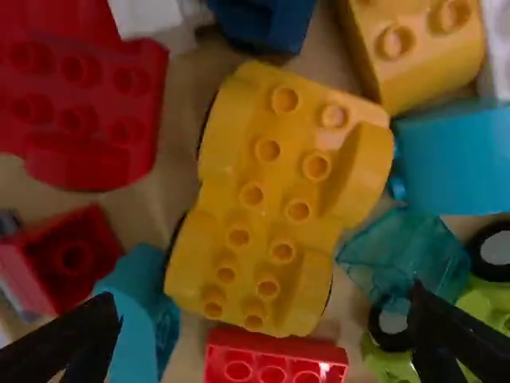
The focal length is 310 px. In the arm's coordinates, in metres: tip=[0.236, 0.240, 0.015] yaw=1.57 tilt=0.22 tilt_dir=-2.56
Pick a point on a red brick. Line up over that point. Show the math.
Red brick: pixel (275, 359)
Going straight down, the gripper lands at: (269, 277)
Offset right in the picture ≈ 0.001 m
Offset up in the picture ≈ -0.052 m
Picture right, in the arm's axes = (cos(yaw), sin(yaw)) = (cos(1.57), sin(1.57)) = (0.001, 1.000)
Picture up, in the arm's axes = (-sin(yaw), cos(yaw)) = (-1.000, 0.001)
Move = offset right · picture right + offset up · picture up = 0.001 · (0.001, 1.000) + (-0.052) · (-1.000, 0.001) = (0.052, 0.001) m
New position = tip + move = (0.236, 0.240) + (0.052, 0.001) = (0.288, 0.241) m
Distance to move = √(0.052² + 0.001²) = 0.052 m
Lined up to begin with (within 0.02 m)? 0.052 ≥ 0.02, so no
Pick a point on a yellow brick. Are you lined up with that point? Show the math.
Yellow brick: pixel (417, 47)
Going straight down, the gripper lands at: (269, 277)
Offset right in the picture ≈ 0.045 m
Offset up in the picture ≈ 0.075 m
Picture right, in the arm's axes = (cos(yaw), sin(yaw)) = (cos(1.57), sin(1.57)) = (0.001, 1.000)
Picture up, in the arm's axes = (-sin(yaw), cos(yaw)) = (-1.000, 0.001)
Move = offset right · picture right + offset up · picture up = 0.045 · (0.001, 1.000) + 0.075 · (-1.000, 0.001) = (-0.075, 0.045) m
New position = tip + move = (0.236, 0.240) + (-0.075, 0.045) = (0.161, 0.285) m
Distance to move = √((-0.075)² + 0.045²) = 0.087 m
Lined up (within 0.02 m)? 0.087 ≥ 0.02, so no
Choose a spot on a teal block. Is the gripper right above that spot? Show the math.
Teal block: pixel (454, 159)
Going straight down, the gripper lands at: (269, 277)
Offset right in the picture ≈ 0.059 m
Offset up in the picture ≈ 0.042 m
Picture right, in the arm's axes = (cos(yaw), sin(yaw)) = (cos(1.57), sin(1.57)) = (0.001, 1.000)
Picture up, in the arm's axes = (-sin(yaw), cos(yaw)) = (-1.000, 0.001)
Move = offset right · picture right + offset up · picture up = 0.059 · (0.001, 1.000) + 0.042 · (-1.000, 0.001) = (-0.042, 0.059) m
New position = tip + move = (0.236, 0.240) + (-0.042, 0.059) = (0.194, 0.299) m
Distance to move = √((-0.042)² + 0.059²) = 0.072 m
Lined up (within 0.02 m)? 0.072 ≥ 0.02, so no
